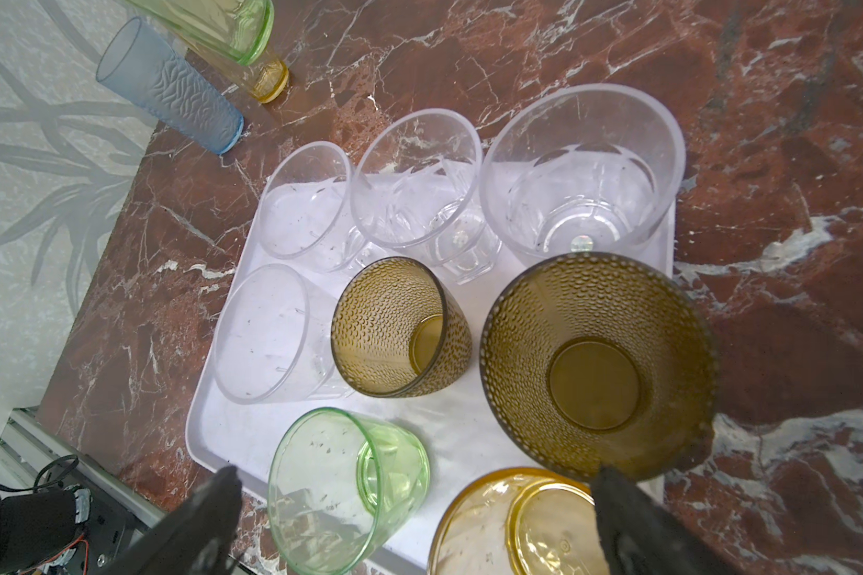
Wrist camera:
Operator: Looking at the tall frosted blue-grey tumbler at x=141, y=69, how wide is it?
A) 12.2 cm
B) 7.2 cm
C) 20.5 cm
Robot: B) 7.2 cm
